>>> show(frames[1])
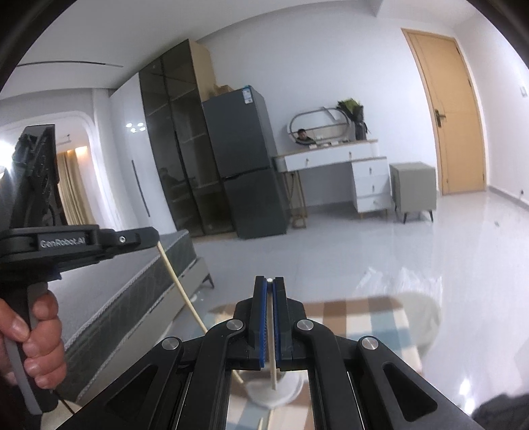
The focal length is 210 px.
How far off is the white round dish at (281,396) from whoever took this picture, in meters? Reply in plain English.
The white round dish at (281,396) lies at roughly 0.26m from the camera.
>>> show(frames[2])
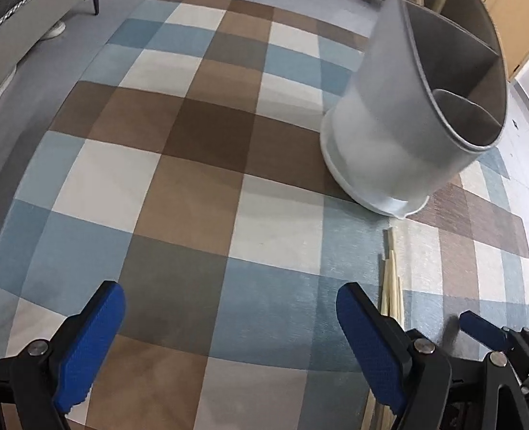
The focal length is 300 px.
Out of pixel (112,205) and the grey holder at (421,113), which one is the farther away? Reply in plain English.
Comparing the grey holder at (421,113) and pixel (112,205), the more distant object is pixel (112,205).
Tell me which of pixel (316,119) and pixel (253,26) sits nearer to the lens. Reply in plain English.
Comparing pixel (316,119) and pixel (253,26), the smaller distance from the camera belongs to pixel (316,119).
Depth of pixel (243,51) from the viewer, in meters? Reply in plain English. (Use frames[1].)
The range from the camera to pixel (243,51) is 1.89m.
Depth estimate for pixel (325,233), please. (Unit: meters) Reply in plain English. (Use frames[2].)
The estimated depth of pixel (325,233) from the camera is 0.21m.
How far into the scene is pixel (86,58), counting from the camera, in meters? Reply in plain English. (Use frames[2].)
The z-distance from the camera to pixel (86,58) is 0.66m.
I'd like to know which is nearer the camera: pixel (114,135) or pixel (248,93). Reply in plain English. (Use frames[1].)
Of pixel (248,93) and pixel (114,135), the one nearer the lens is pixel (248,93).
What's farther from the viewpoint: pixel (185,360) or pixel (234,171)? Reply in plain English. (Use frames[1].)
Of pixel (185,360) and pixel (234,171), the one sitting further away is pixel (234,171).
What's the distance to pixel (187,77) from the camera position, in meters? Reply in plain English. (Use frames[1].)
Pixel (187,77) lies at roughly 1.72m from the camera.
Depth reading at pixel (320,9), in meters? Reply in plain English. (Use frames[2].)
Pixel (320,9) is at a depth of 1.16m.
